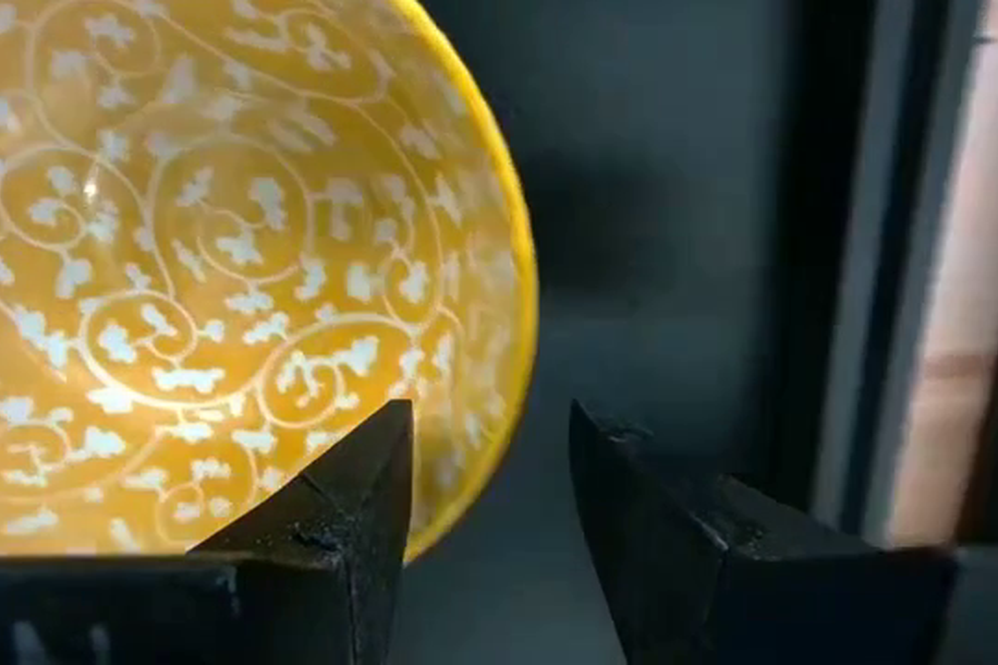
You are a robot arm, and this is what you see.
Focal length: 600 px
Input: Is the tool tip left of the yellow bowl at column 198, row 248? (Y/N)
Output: N
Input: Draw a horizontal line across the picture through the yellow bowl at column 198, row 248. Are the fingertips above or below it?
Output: below
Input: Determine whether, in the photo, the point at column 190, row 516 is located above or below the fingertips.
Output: below
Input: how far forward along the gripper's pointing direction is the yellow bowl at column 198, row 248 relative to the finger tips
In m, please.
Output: approx. 0.037m
